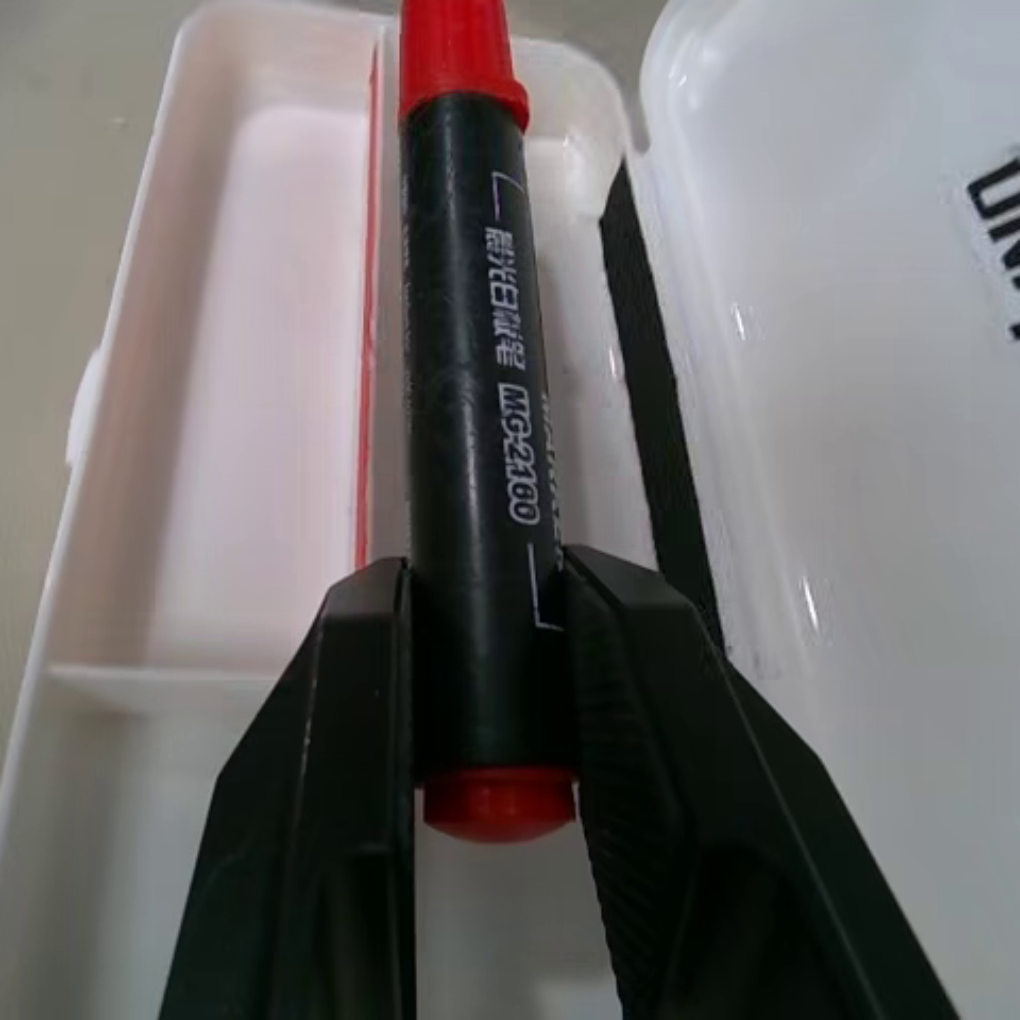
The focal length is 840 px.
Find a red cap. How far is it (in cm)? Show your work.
Pixel: (453, 47)
Edges: (402, 65), (511, 65)
Apparent size = 511 - 402 = 109 px
Physical size ~ 1.6 cm
Distance from the camera = focal length * physical size / apparent size = 840 * 1.6 / 109 = 12.3 cm
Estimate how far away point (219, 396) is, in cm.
13.9
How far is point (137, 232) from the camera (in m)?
0.139
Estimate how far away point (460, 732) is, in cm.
8.4
